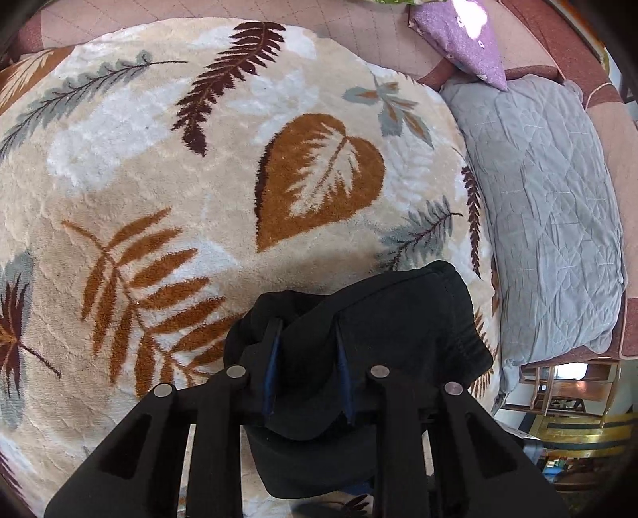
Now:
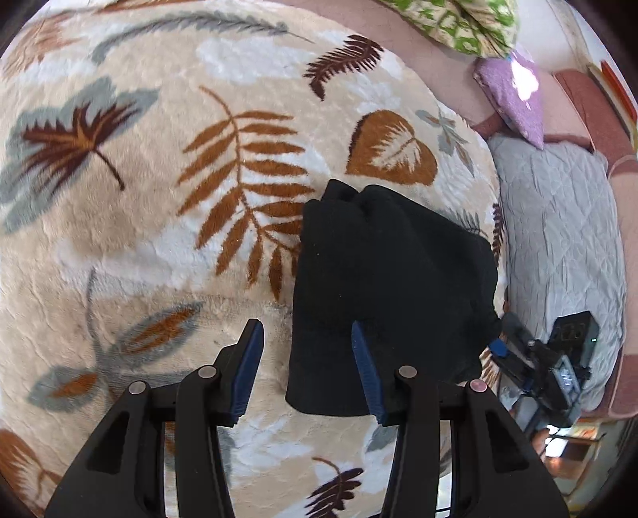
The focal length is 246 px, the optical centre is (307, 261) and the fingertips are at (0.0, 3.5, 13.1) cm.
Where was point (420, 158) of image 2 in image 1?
[358, 164]
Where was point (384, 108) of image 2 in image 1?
[296, 114]
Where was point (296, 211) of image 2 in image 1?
[213, 334]
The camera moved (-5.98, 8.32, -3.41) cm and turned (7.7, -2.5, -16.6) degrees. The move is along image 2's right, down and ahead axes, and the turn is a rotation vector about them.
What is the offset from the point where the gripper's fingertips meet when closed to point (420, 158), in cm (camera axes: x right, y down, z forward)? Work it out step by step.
In image 1: (358, 164)
Lens distortion: too large to triangulate
Estimated depth: about 26.3 cm
Right of the camera: about 14.0 cm
Down from the camera: about -12.8 cm
From the fingertips = (right, down, depth) - fingertips = (14.0, -12.8, 26.3) - (0.0, 3.5, 13.1) = (14.0, -16.3, 13.2) cm
Is that point where the fingertips would close? no
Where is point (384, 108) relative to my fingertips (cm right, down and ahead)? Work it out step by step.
In image 1: (296, 114)
Lens distortion: too large to triangulate
Estimated depth: about 24.8 cm
Right of the camera: about 9.5 cm
Down from the camera: about -18.8 cm
From the fingertips = (right, down, depth) - fingertips = (9.5, -18.8, 24.8) - (0.0, 3.5, 13.1) = (9.5, -22.3, 11.7) cm
Is that point where the fingertips would close? no
